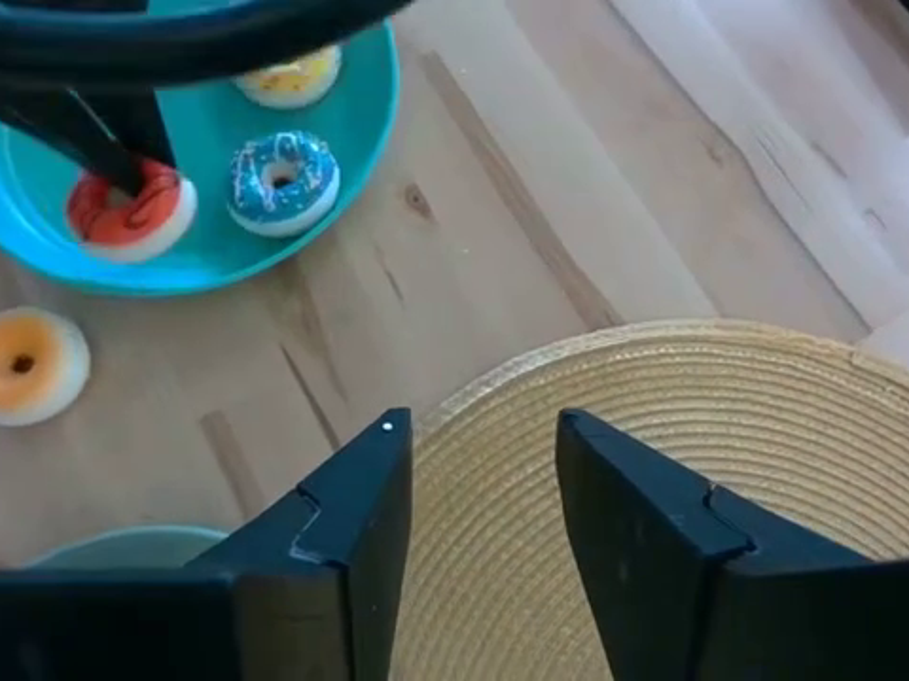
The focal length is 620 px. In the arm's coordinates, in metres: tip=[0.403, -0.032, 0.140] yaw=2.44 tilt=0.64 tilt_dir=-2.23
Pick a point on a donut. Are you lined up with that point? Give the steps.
Donut: pixel (21, 352)
Where the gripper would land if lowered vertically: (475, 488)
Error right in the picture ≈ -0.181 m
Error up in the picture ≈ 0.050 m
Picture right, in the arm's axes = (cos(yaw), sin(yaw)) = (cos(2.44), sin(2.44)) = (-0.764, 0.645)
Picture up, in the arm's axes = (-sin(yaw), cos(yaw)) = (-0.645, -0.764)
Move = error right * picture right + error up * picture up = -0.181 * (-0.764, 0.645) + 0.050 * (-0.645, -0.764) = (0.106, -0.155) m
Target = tip + move = (0.403, -0.032) + (0.106, -0.155) = (0.509, -0.187) m
Length of the move = sqrt(0.106^2 + (-0.155)^2) = 0.188 m
Lined up (within 0.02 m)? 0.188 >= 0.02, so no
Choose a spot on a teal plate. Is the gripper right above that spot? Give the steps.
Teal plate: pixel (10, 178)
Where the gripper would land if lowered vertically: (475, 488)
Error right in the picture ≈ -0.203 m
Error up in the picture ≈ 0.130 m
Picture right, in the arm's axes = (cos(yaw), sin(yaw)) = (cos(2.44), sin(2.44)) = (-0.764, 0.645)
Picture up, in the arm's axes = (-sin(yaw), cos(yaw)) = (-0.645, -0.764)
Move = error right * picture right + error up * picture up = -0.203 * (-0.764, 0.645) + 0.130 * (-0.645, -0.764) = (0.071, -0.230) m
Target = tip + move = (0.403, -0.032) + (0.071, -0.230) = (0.474, -0.262) m
Length of the move = sqrt(0.071^2 + (-0.230)^2) = 0.241 m
Lined up (within 0.02 m)? 0.241 >= 0.02, so no
